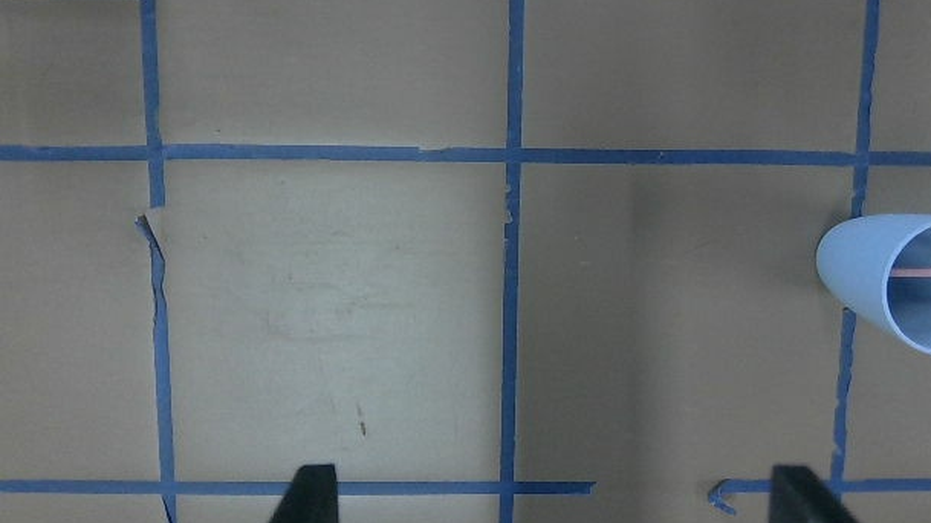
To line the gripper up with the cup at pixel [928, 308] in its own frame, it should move 26.1 centimeters right and 2.6 centimeters down.
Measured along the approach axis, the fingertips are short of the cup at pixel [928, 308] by 28.8 centimeters.
